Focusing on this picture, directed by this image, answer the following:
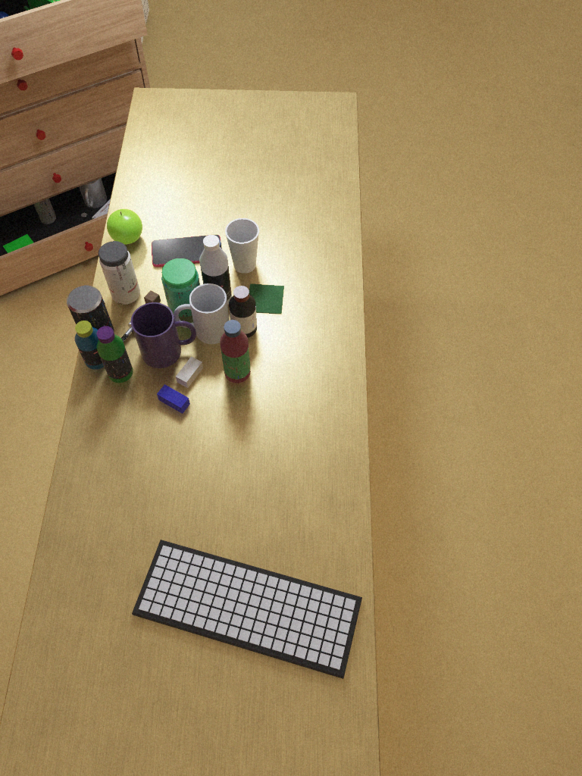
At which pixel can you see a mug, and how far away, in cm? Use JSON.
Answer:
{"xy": [207, 321], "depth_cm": 136.0}

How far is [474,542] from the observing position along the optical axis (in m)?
1.878

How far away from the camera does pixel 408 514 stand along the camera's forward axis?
191.6 cm

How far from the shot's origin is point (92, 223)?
2.229m

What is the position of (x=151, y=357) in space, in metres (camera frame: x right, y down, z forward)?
(-0.273, -0.060, 1.365)

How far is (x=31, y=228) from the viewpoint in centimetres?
240.5

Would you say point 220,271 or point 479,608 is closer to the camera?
point 220,271

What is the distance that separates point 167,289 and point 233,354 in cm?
21.5

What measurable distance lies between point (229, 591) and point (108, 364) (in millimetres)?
480

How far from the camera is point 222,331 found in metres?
1.404

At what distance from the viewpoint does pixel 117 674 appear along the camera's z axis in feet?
3.647

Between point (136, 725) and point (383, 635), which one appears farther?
point (383, 635)

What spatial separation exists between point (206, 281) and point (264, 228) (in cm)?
25.9

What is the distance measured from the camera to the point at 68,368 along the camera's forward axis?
2144 millimetres

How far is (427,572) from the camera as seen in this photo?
1837 mm

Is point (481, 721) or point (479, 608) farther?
point (479, 608)

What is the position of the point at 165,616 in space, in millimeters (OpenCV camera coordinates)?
(-204, 372, 1141)

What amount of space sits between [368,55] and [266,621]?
2534 millimetres

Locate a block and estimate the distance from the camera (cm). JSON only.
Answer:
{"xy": [173, 398], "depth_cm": 133.6}
